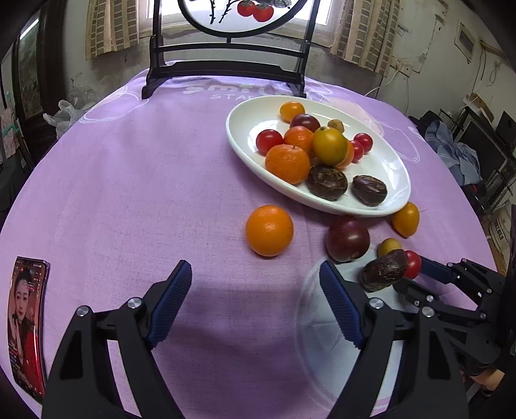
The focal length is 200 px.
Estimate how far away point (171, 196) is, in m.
0.18
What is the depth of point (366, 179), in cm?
19.2
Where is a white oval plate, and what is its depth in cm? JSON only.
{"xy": [392, 168], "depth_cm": 23.9}
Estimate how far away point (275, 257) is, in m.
0.16
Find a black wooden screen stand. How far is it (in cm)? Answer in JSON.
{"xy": [226, 68], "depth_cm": 36.4}
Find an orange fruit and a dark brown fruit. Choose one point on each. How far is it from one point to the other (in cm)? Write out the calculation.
Orange fruit: pixel (269, 230), depth ≈ 13.8 cm
Dark brown fruit: pixel (384, 270), depth ≈ 12.6 cm
Offset in the image plane ≈ 9.6 cm
Depth offset = 13.8 - 12.6 = 1.2 cm
Total distance = √(offset in the image plane² + depth offset²) = √(9.6² + 1.2²) = 9.7 cm
